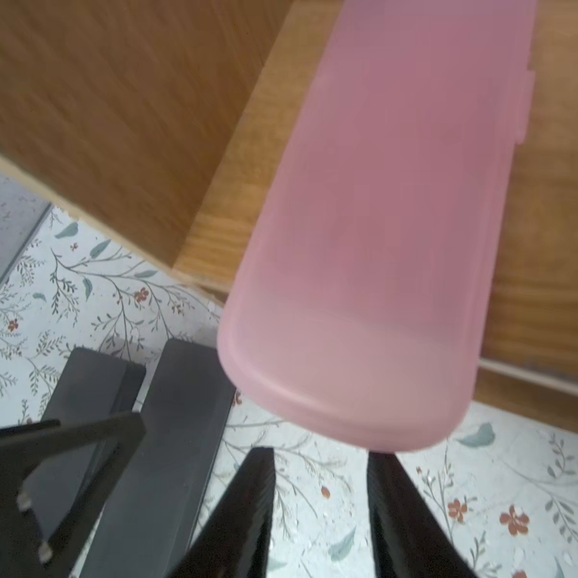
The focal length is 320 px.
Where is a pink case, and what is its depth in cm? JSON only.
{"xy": [350, 335], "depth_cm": 9.3}
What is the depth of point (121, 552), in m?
0.242
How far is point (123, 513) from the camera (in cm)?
25.1
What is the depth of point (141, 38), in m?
0.099
